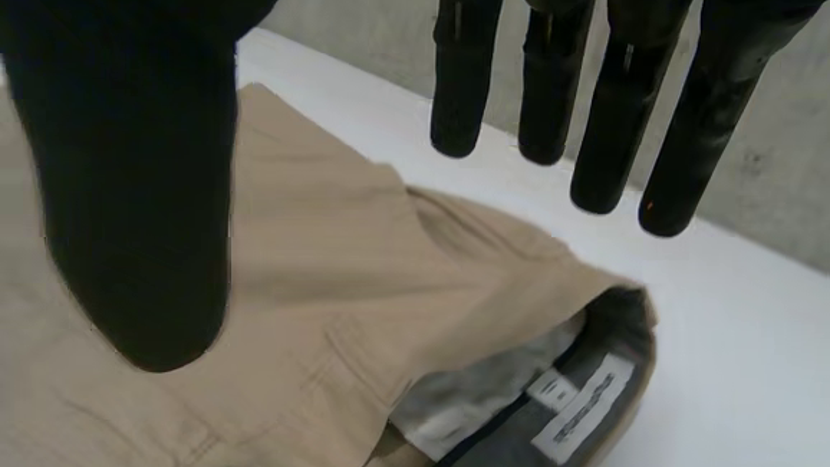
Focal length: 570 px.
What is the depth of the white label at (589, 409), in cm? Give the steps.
Actual span ≈ 1.6 cm
Edge pixels: (575, 397), (602, 420)
Span in pixels = √((602 - 575)² + (420 - 397)²) = 35 px
Depth = focal length · actual span / span in pixels = 570 · 1.6 / 35 = 26.1 cm
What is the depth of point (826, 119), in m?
0.523
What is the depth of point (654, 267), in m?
0.468
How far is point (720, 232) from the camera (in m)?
0.589
